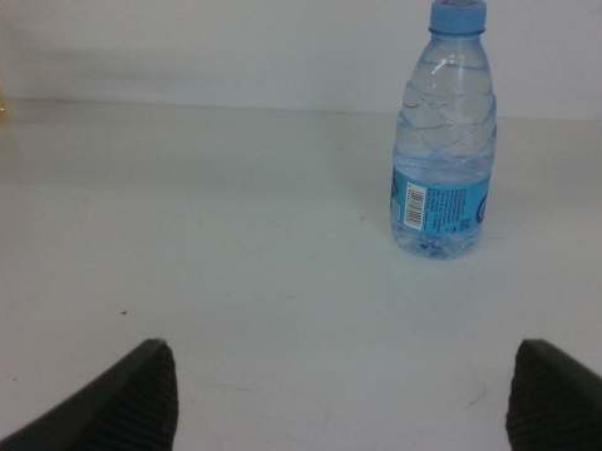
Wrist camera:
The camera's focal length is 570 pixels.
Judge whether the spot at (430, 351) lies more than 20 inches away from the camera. nope
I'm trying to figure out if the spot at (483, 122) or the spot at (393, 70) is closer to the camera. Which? the spot at (483, 122)
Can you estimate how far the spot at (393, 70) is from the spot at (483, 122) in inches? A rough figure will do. around 11 inches
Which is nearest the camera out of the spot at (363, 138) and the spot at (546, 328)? the spot at (546, 328)
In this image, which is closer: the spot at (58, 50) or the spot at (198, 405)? the spot at (198, 405)
